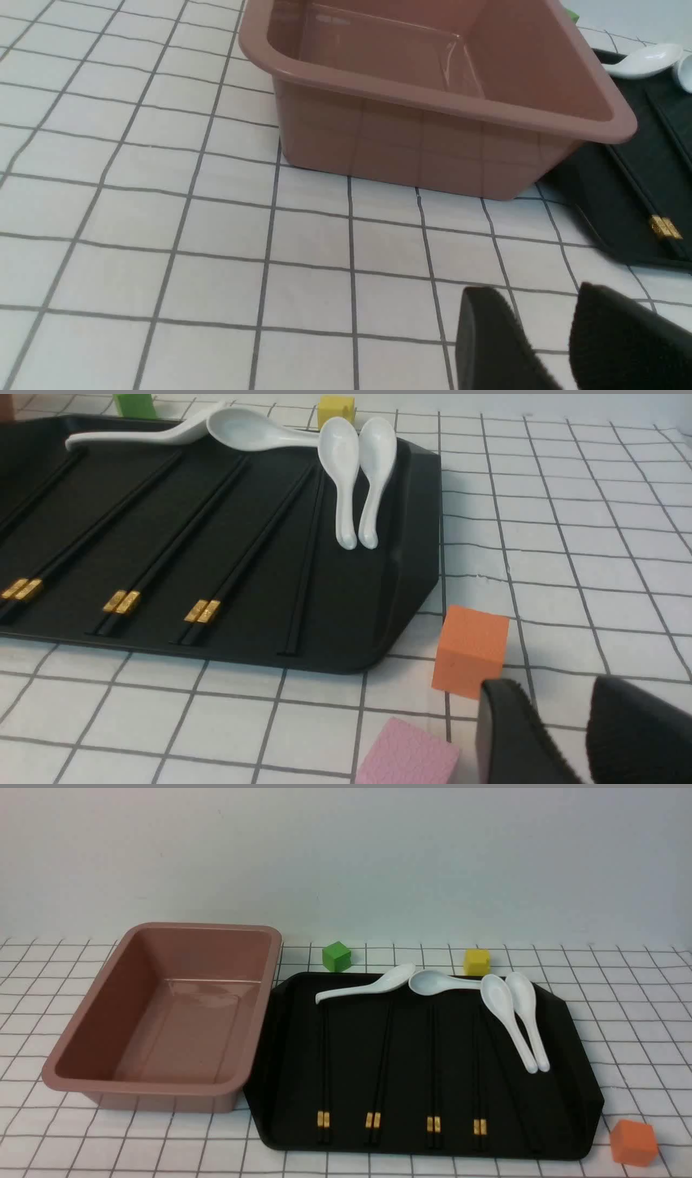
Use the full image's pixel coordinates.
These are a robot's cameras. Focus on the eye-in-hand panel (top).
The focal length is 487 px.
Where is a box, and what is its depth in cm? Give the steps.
Location: (432, 146)
Endpoints: (275, 100), (625, 100)
Size in the image = 625 - 275 = 350 px
Actual size: about 20.8 cm
Distance from the camera = focal length * actual size / size in the image = 487 * 20.8 / 350 = 28.9 cm
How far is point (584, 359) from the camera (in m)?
0.107
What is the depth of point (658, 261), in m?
0.323
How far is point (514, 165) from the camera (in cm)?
30.3
